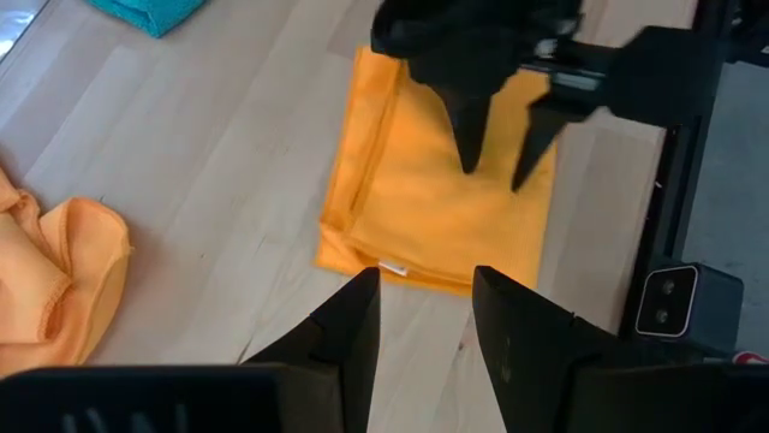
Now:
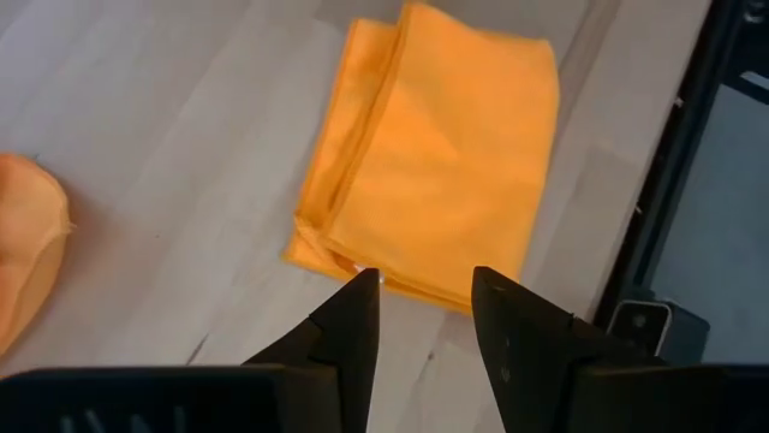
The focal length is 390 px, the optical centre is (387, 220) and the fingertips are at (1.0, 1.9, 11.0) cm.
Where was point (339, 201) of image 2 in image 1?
[359, 204]
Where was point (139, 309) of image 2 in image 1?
[192, 318]
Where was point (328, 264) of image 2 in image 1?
[353, 263]
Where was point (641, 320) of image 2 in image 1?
[669, 286]
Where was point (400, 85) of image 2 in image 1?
[406, 97]
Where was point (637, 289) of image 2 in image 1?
[667, 260]
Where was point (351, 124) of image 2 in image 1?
[364, 138]
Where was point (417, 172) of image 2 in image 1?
[429, 173]
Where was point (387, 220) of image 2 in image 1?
[405, 218]
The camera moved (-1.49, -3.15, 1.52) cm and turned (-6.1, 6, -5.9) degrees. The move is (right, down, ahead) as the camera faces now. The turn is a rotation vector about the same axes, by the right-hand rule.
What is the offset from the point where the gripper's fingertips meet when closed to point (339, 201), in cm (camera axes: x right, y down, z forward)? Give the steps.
In image 1: (359, 204)
Lens distortion: small
Corrected for the turn = (359, 204) rotated by (6.1, -6, 5.9) degrees = (321, 157)
Disparity in y = 157 - 201 = -44 px
Pixels from centre = 157 - 220 = -63 px
Depth = (focal length × move down - pixels from centre × move ahead) / disparity = (390 × (-3.15) - (-63) × 1.52) / (-44) = (-1228.5 - (-95.76)) / (-44) = -1132.74 / (-44) = 25.7 cm
Right of the camera = (x - centre x) × depth / focal length = (339 - 387) × 25.7 / 390 = -3.2 cm
Down from the camera = (y - centre y) × depth / focal length = (201 - 220) × 25.7 / 390 = -1.3 cm
Offset = (right, down, depth) - fingertips = (-3.2, -1.3, 25.7) - (1.0, 1.9, 11.0) = (-4.2, -3.2, 14.7) cm
Between the fingers? no
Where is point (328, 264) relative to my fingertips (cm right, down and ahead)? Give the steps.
In image 1: (353, 263)
Lens distortion: small
Corrected for the turn = (353, 263) rotated by (6.1, -6, 5.9) degrees = (309, 216)
Disparity in y = 216 - 264 = -48 px
Pixels from centre = 216 - 220 = -4 px
Depth = (focal length × move down - pixels from centre × move ahead) / disparity = (390 × (-3.15) - (-4) × 1.52) / (-48) = (-1228.5 - (-6.08)) / (-48) = -1222.42 / (-48) = 25.5 cm
Right of the camera = (x - centre x) × depth / focal length = (328 - 387) × 25.5 / 390 = -3.9 cm
Down from the camera = (y - centre y) × depth / focal length = (264 - 220) × 25.5 / 390 = 2.9 cm
Offset = (right, down, depth) - fingertips = (-3.9, 2.9, 25.5) - (1.0, 1.9, 11.0) = (-4.9, 1.0, 14.5) cm
Between the fingers? no
